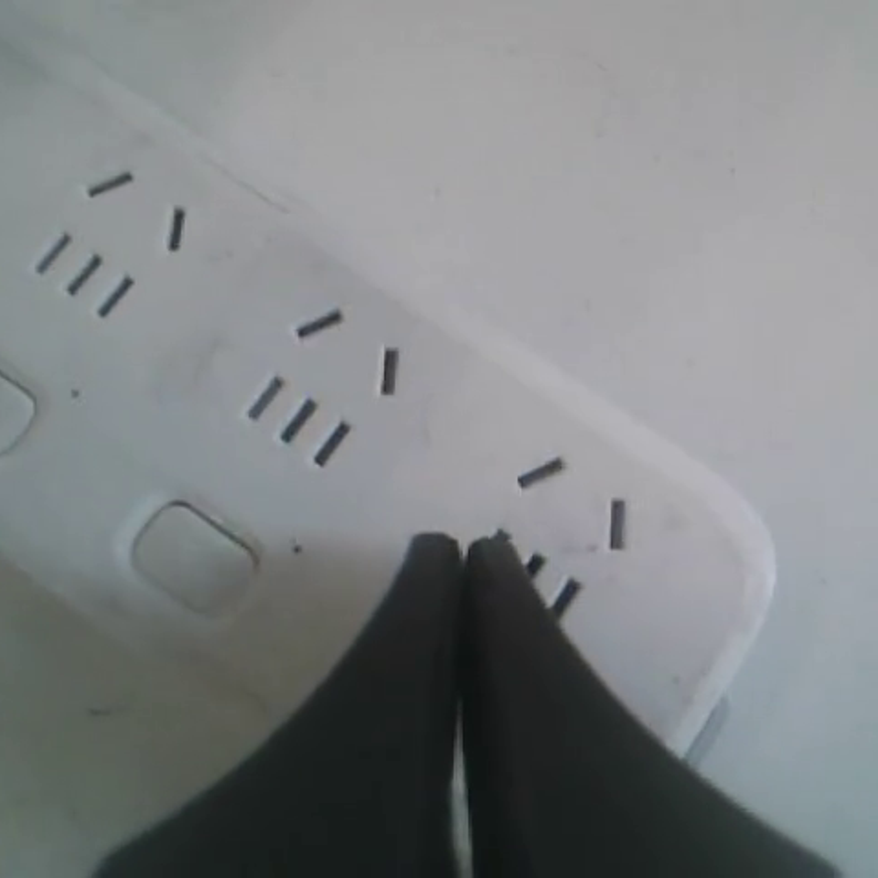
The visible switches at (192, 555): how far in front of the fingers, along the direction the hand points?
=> About 3.2 cm
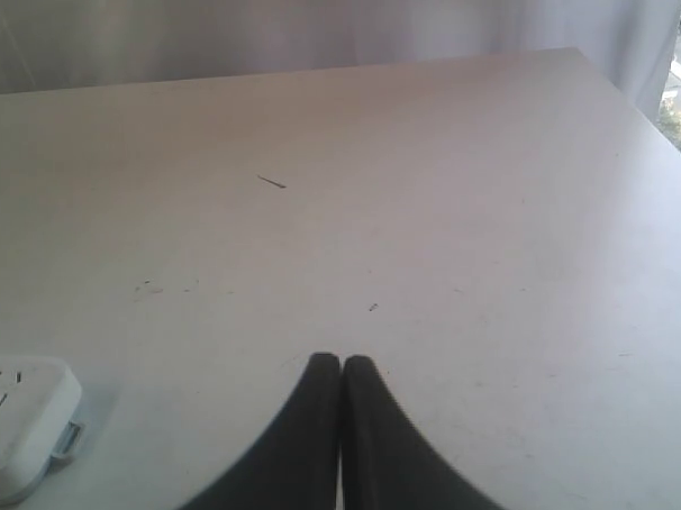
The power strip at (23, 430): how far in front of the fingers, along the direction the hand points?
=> About 10.1 cm
